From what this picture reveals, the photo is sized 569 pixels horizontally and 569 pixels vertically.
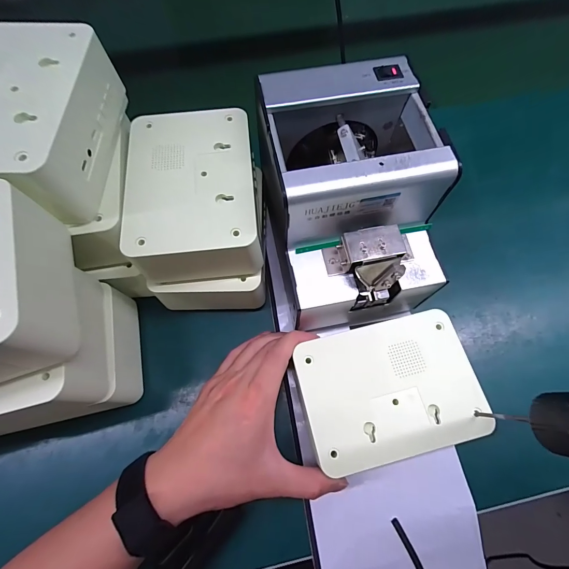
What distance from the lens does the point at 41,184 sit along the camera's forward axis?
19.8 centimetres

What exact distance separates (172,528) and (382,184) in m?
0.28

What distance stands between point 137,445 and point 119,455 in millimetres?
18

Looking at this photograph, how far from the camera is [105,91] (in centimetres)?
25.0

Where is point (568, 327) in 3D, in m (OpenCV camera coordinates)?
(0.288, 0.043, 0.325)

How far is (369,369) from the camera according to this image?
26.2cm

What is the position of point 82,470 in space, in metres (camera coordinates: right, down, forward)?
(-0.189, 0.174, 0.299)

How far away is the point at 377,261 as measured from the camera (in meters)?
0.24

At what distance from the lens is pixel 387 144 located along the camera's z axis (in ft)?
0.98

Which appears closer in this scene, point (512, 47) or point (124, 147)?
point (124, 147)

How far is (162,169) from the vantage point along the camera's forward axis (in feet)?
0.86

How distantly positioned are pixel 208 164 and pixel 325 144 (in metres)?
0.11

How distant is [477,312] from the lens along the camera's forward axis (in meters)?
0.33

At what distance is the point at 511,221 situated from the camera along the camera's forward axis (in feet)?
1.21

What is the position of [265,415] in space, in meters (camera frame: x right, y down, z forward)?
(-0.014, 0.098, 0.240)

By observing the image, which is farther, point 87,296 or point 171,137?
point 171,137

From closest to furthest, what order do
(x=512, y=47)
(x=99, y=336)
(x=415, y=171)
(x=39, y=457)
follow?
(x=415, y=171)
(x=99, y=336)
(x=39, y=457)
(x=512, y=47)

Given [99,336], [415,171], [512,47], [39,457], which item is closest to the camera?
[415,171]

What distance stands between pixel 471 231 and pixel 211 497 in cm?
36.6

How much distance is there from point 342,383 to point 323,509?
11.1cm

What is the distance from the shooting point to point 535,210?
37.4 centimetres

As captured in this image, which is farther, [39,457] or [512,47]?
[512,47]

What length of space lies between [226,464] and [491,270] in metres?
0.33
